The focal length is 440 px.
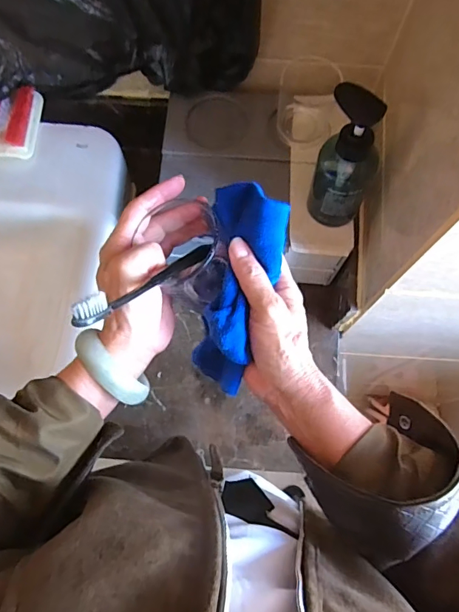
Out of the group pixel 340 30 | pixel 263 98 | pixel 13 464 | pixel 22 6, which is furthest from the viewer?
pixel 263 98

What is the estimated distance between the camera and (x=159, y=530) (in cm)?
24.3

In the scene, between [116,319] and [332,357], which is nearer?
[116,319]

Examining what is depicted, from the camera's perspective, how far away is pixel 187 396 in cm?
60.5

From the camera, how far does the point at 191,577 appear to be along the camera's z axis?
0.702ft

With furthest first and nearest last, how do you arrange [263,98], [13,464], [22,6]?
[263,98] → [22,6] → [13,464]

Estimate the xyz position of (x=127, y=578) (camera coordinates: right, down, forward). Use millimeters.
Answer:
(-47, 125, 201)

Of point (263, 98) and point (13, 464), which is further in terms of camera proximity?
point (263, 98)

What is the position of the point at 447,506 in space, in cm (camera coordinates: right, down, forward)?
(12.6, 11.6, 25.3)

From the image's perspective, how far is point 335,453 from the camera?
306 mm

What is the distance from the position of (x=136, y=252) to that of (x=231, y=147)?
31.4 cm

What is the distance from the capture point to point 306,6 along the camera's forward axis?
48.6cm

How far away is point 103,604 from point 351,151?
1.390 feet

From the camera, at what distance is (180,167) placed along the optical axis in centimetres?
56.2

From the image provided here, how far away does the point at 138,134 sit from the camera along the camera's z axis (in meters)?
0.666

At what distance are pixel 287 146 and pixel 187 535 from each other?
1.581 ft

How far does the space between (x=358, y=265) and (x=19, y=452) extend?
42.9 centimetres

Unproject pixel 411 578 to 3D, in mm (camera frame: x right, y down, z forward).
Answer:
(114, 170, 273)

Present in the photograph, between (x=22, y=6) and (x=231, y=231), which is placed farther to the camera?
(x=22, y=6)

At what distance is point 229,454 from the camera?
585mm

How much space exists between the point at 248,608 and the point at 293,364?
6.00 inches

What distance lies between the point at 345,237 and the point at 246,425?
280 millimetres

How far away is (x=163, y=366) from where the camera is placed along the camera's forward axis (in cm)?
61.3
